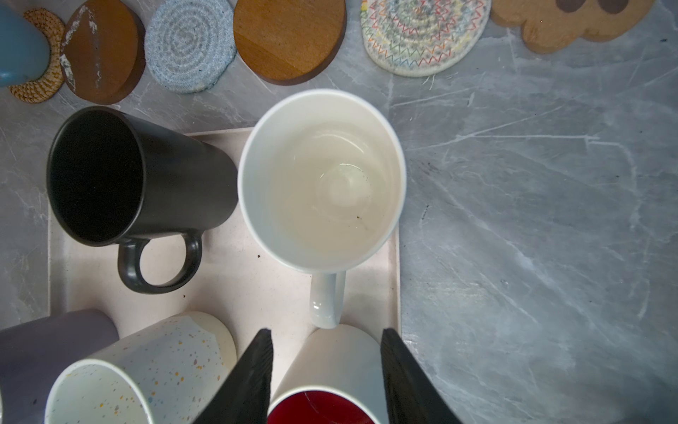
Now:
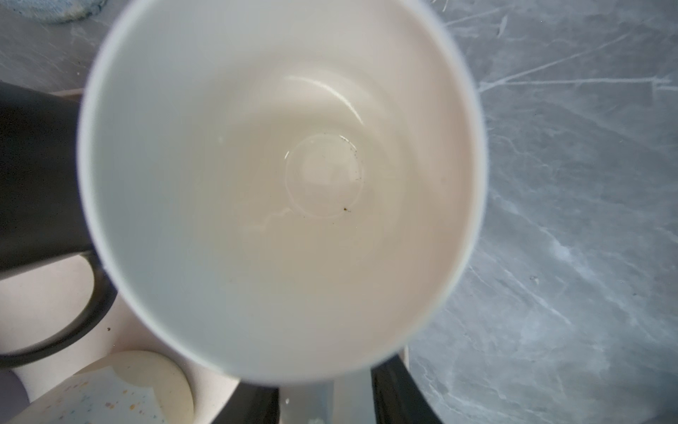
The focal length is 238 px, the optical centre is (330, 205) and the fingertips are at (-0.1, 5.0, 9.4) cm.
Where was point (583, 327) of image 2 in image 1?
[548, 326]
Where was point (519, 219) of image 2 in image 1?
[490, 234]
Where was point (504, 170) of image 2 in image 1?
[476, 196]
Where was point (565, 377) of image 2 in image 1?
[536, 371]
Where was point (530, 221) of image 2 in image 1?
[498, 235]
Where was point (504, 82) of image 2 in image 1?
[473, 135]
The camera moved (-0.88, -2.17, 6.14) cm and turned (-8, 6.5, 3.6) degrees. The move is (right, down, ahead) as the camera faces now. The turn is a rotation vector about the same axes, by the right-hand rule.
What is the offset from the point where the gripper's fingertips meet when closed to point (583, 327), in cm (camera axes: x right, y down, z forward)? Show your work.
In image 1: (548, 326)
Lens distortion: small
Without the rotation = (548, 326) rotated by (8, -6.5, -3.6) degrees = (499, 267)
Parallax in x = 499 - 583 = -84 px
Pixels from centre = 499 - 330 = 169 px
Depth = (focal length · move right - pixels from centre · move ahead) / parallax = (238 · (-0.88) - 169 · 6.14) / (-84) = (-209.44 - 1037.66) / (-84) = -1247.1 / (-84) = 14.8 cm
Right of the camera ≈ 15.7 cm
Down from the camera ≈ 7.2 cm
From the fingertips = (right, down, depth) - fingertips = (15.7, 7.2, 14.8) - (-0.1, 5.0, 9.4) = (15.8, 2.2, 5.4) cm
Is that point where the fingertips would close? no
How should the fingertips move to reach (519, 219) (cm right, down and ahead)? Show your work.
In image 1: (490, 234)
Lens distortion: small
Without the rotation = (490, 234) rotated by (8, -6.5, -3.6) degrees = (453, 191)
Parallax in x = 453 - 519 = -66 px
Pixels from centre = 453 - 330 = 123 px
Depth = (focal length · move right - pixels from centre · move ahead) / parallax = (238 · (-0.88) - 123 · 6.14) / (-66) = (-209.44 - 755.22) / (-66) = -964.66 / (-66) = 14.6 cm
Right of the camera = (x - centre x) · depth / focal length = (519 - 330) · 14.6 / 238 = 11.6 cm
Down from the camera = (y - centre y) · depth / focal length = (219 - 205) · 14.6 / 238 = 0.9 cm
From the fingertips = (right, down, depth) - fingertips = (11.6, 0.9, 14.6) - (-0.1, 5.0, 9.4) = (11.7, -4.1, 5.2) cm
Is that point where the fingertips would close? no
